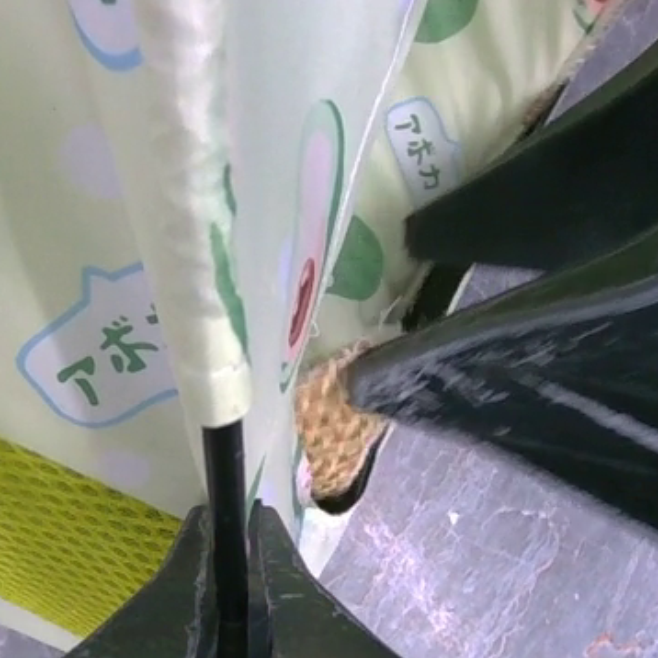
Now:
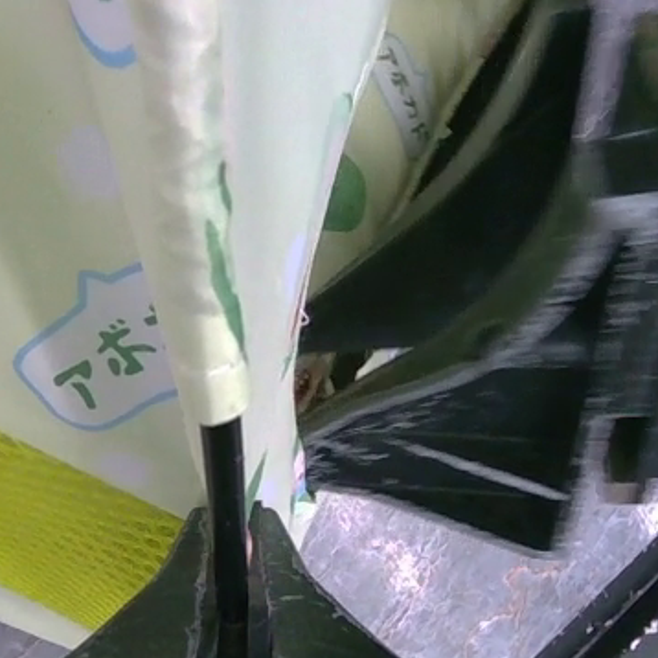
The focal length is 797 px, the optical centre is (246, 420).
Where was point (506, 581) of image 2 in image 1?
[586, 655]
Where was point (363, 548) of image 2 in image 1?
[437, 610]
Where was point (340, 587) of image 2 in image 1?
[411, 649]
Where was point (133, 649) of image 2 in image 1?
on the gripper
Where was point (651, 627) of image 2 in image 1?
out of view
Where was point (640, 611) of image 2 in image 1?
out of view
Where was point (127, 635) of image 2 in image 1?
on the gripper
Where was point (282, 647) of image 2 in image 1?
on the gripper
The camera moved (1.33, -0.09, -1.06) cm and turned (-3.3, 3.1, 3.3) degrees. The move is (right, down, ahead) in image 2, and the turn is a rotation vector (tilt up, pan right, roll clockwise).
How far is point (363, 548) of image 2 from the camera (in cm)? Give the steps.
In image 1: (437, 610)
Lens distortion: small
With the camera's turn undone = (437, 610) rotated by (3.3, -3.1, -3.3) degrees = (399, 550)
Disparity in x = 399 − 363 = 36 px
Pixels from centre = 399 − 246 = 153 px
Depth = (focal length × move right − pixels from centre × move ahead) / disparity = (797 × 1.33 − 153 × (-1.06)) / 36 = (1060.01 − (-162.18)) / 36 = 1222.19 / 36 = 33.9 cm
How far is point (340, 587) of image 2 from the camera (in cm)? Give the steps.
In image 1: (411, 649)
Lens distortion: small
With the camera's turn undone = (411, 649) rotated by (3.3, -3.1, -3.3) degrees = (376, 590)
Disparity in x = 376 − 340 = 36 px
Pixels from centre = 376 − 246 = 130 px
Depth = (focal length × move right − pixels from centre × move ahead) / disparity = (797 × 1.33 − 130 × (-1.06)) / 36 = (1060.01 − (-137.8)) / 36 = 1197.81 / 36 = 33.3 cm
